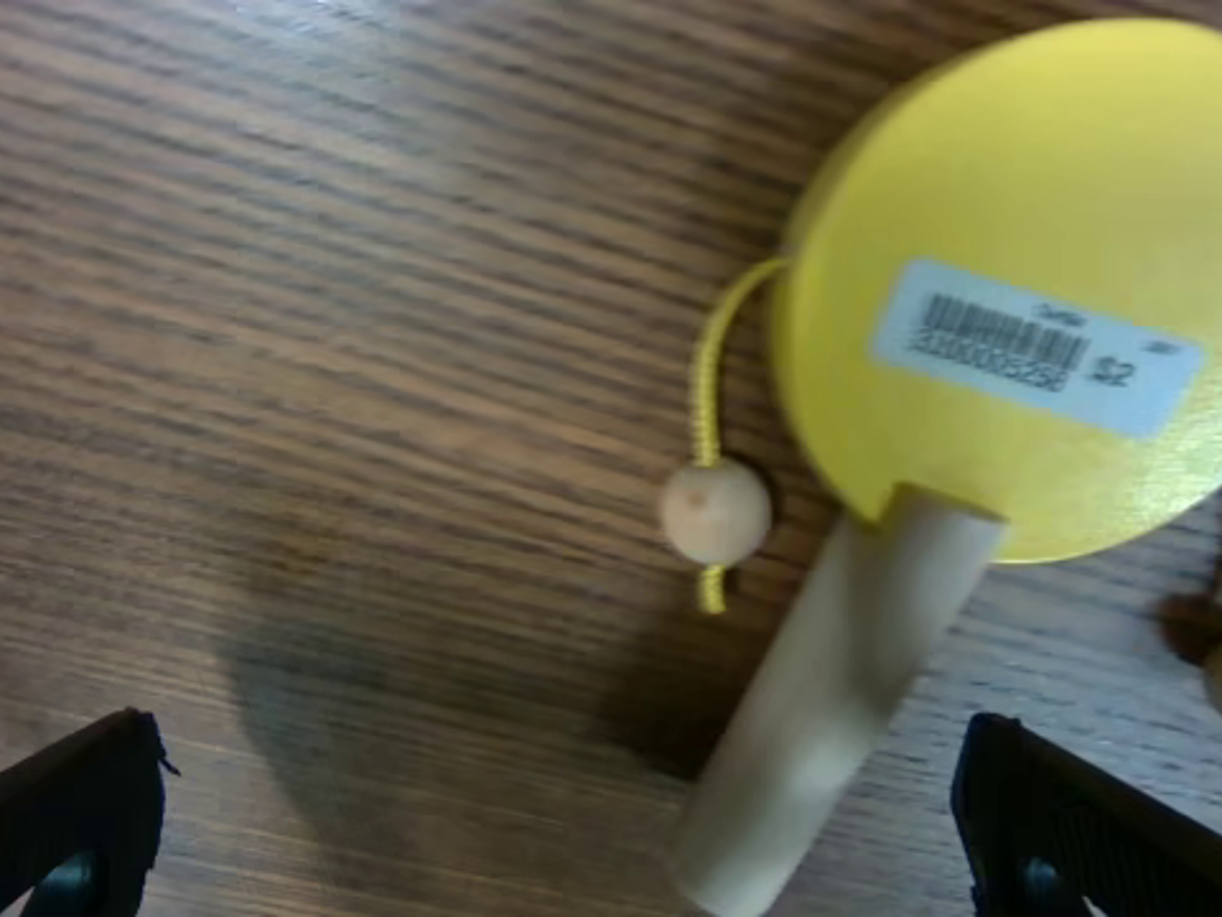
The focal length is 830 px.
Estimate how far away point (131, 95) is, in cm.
8.1
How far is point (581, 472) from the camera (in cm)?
9.6
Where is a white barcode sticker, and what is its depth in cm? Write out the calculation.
Position in the image: (978, 332)
Edges: (890, 306), (1182, 395)
Span in pixels = sqrt((1182 - 890)^2 + (395 - 306)^2) = 305 px
Actual span: about 2.9 cm
Depth = focal length * actual span / span in pixels = 830 * 2.9 / 305 = 7.9 cm
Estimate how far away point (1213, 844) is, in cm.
6.4
